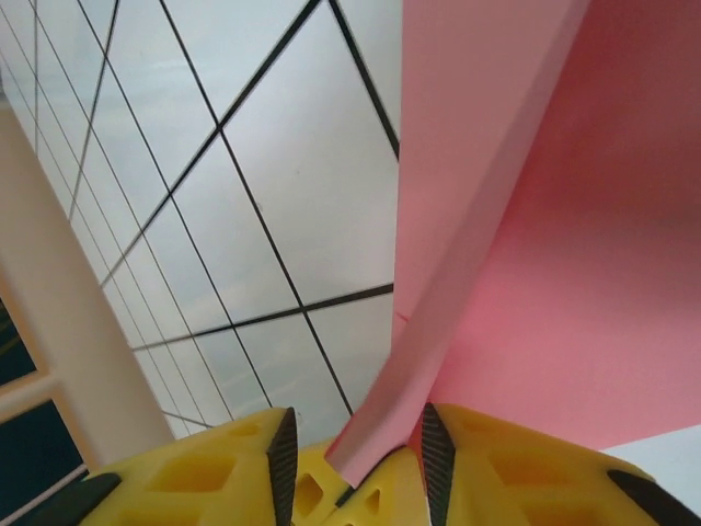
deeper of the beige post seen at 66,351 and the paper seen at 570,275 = the beige post
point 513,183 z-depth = 4 inches
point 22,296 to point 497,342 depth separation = 18 inches
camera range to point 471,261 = 5 inches
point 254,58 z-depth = 7 inches
